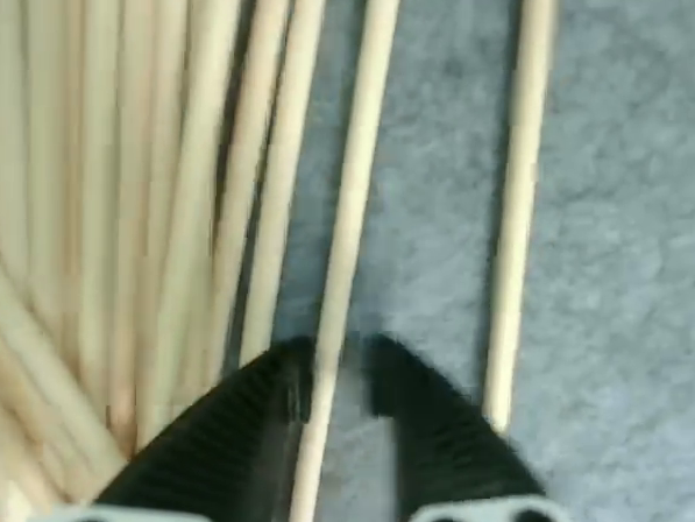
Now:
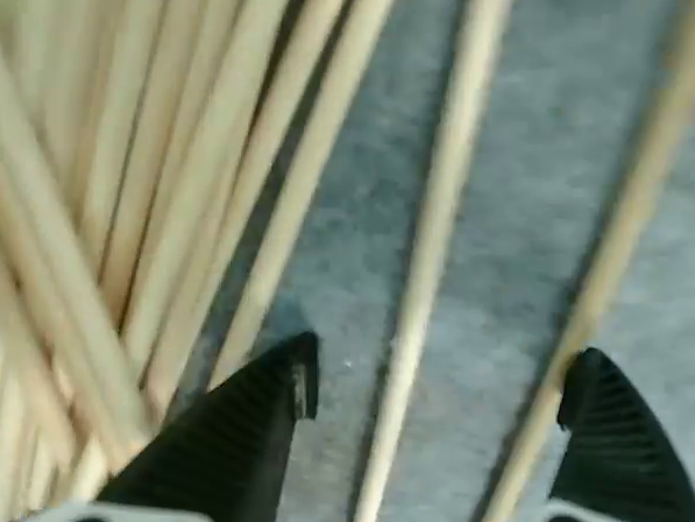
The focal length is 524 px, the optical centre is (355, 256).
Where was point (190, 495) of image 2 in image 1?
on the gripper
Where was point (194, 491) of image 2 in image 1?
on the gripper
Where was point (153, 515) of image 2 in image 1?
on the gripper
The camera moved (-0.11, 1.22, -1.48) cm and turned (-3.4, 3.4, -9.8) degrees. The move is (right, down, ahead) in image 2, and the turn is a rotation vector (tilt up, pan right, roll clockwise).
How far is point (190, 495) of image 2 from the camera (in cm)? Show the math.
In image 1: it moves with the camera, so can't triangulate
Depth ≈ 8.1 cm
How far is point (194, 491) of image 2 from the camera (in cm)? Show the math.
In image 1: it moves with the camera, so can't triangulate
Depth ≈ 8.3 cm
